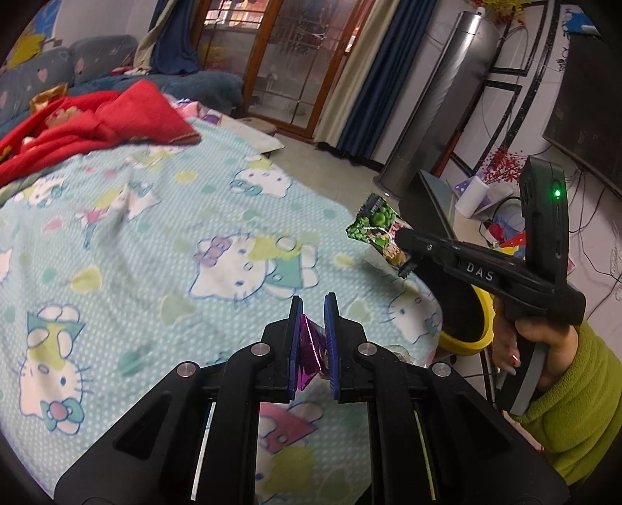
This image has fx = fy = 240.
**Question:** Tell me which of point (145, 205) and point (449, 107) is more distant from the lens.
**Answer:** point (449, 107)

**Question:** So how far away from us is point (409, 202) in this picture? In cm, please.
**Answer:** 126cm

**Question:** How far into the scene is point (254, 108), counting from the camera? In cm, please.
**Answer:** 217cm

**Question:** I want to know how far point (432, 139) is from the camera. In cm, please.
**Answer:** 151cm

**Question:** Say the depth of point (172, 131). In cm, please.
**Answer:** 33cm

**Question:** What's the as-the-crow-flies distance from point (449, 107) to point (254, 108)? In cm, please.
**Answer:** 187cm

